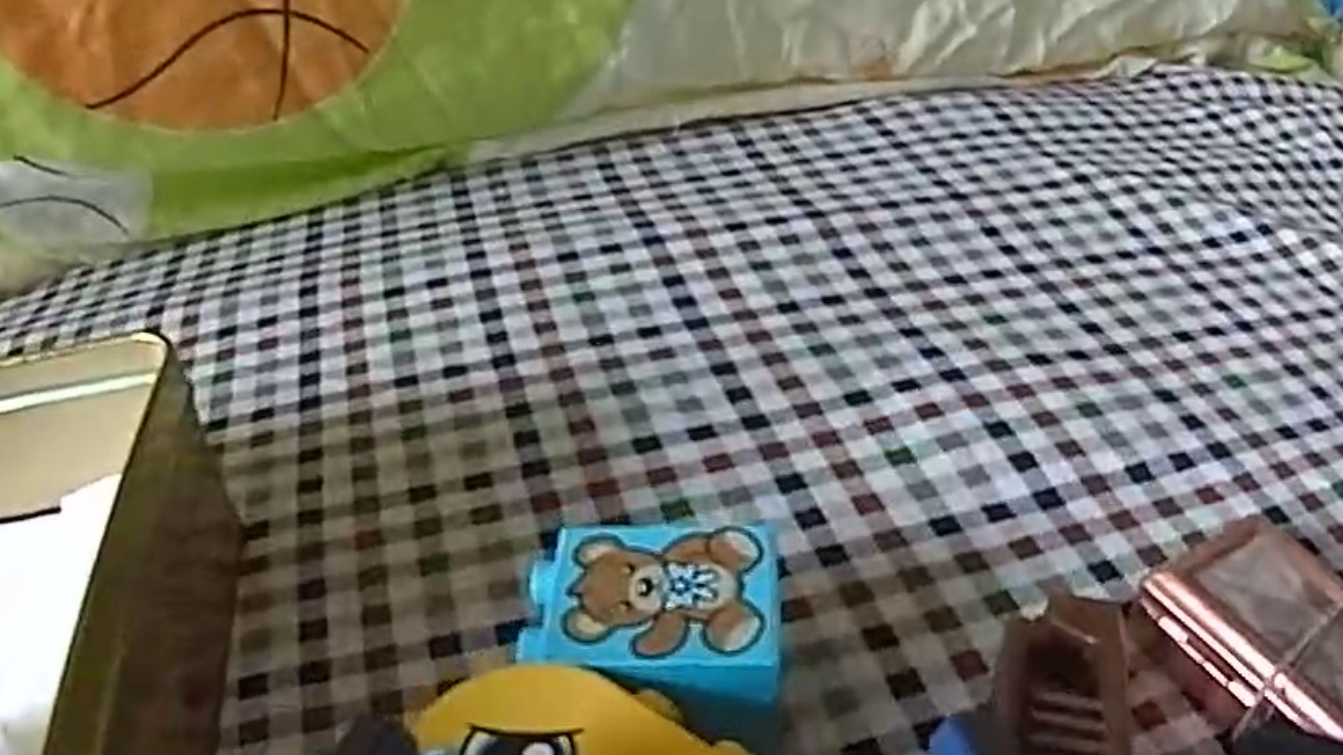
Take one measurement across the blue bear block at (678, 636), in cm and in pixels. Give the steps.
True size ≈ 4.2 cm
Edge pixels: (519, 630), (783, 640)
Apparent size = √((783 - 519)² + (640 - 630)²) = 264 px
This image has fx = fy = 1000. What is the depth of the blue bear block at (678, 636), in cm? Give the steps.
Distance from the camera = focal length · true size / apparent size = 1000 · 4.2 / 264 = 15.9 cm
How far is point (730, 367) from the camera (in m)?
0.261
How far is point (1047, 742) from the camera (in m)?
0.154
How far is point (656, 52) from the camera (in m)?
0.344
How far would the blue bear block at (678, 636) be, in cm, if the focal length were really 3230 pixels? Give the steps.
Distance from the camera = focal length · true size / apparent size = 3230 · 4.2 / 264 = 51.4 cm
